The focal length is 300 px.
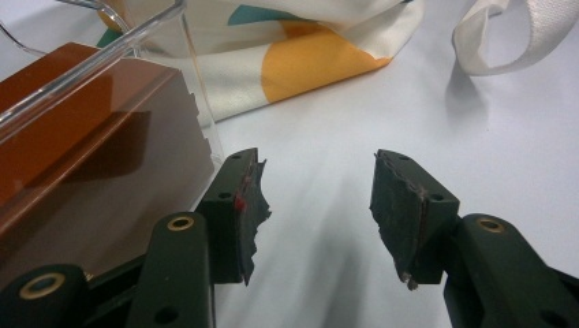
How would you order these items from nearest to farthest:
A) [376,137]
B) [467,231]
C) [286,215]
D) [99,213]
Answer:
[467,231]
[99,213]
[286,215]
[376,137]

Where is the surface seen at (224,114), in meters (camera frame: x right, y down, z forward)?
(-0.035, -0.027, 0.162)

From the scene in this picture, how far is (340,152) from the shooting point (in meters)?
0.150

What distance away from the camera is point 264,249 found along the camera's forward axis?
0.393 ft

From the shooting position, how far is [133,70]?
9.2cm

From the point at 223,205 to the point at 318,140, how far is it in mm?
94

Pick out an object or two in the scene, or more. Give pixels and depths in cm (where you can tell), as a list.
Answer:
- brown box (83, 170): 7.3 cm
- clear tray (103, 47)

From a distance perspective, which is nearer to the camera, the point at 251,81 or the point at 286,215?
the point at 286,215

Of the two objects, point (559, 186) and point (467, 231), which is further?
point (559, 186)

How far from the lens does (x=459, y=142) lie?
153mm

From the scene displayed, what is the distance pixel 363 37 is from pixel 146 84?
5.52 inches

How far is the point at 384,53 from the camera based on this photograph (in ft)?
0.620

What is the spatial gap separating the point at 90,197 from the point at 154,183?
2.3 cm

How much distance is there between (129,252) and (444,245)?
0.288 ft

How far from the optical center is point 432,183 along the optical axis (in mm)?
68

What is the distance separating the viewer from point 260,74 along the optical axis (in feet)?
0.512

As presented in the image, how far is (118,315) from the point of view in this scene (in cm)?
5.4

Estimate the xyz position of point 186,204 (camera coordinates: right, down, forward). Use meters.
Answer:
(-0.040, 0.016, 0.115)
